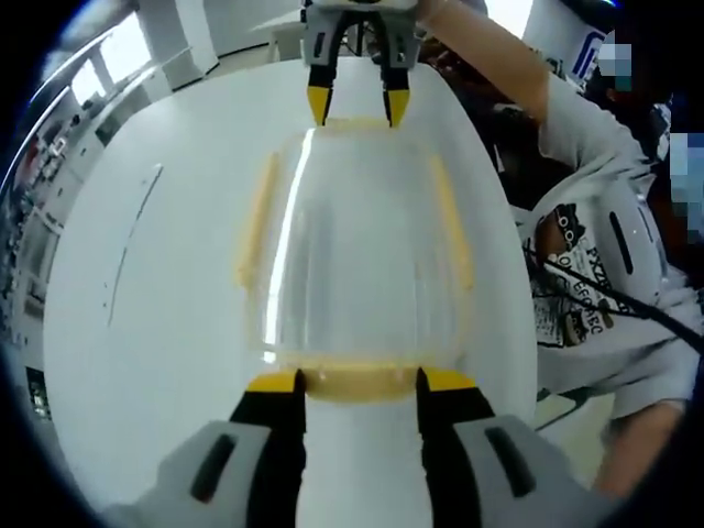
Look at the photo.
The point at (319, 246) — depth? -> about 20.9 centimeters
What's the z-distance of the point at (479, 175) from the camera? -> about 26.3 centimeters
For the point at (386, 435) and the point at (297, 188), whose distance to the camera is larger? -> the point at (297, 188)
